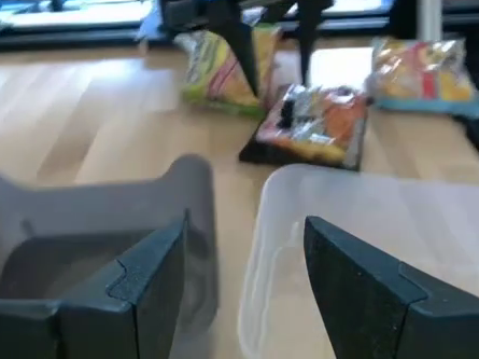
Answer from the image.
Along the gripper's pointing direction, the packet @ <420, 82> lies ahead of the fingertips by 12.5 in.
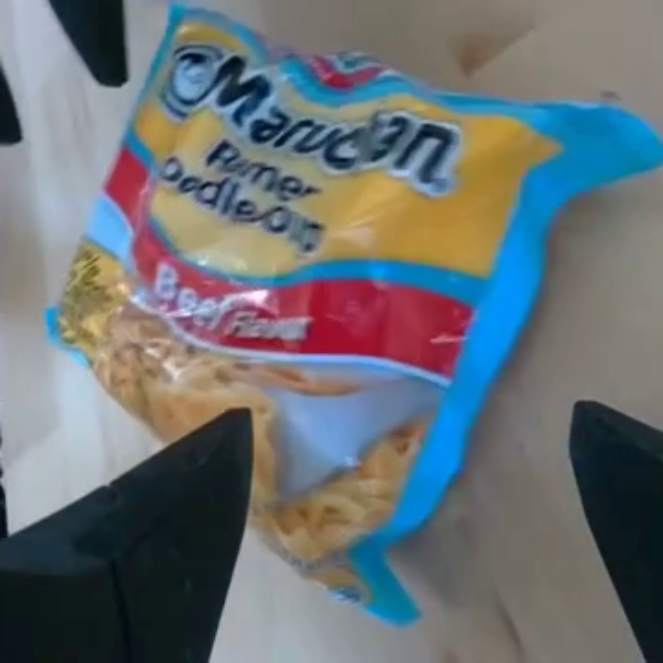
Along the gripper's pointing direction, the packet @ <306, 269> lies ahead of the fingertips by 0.8 in.
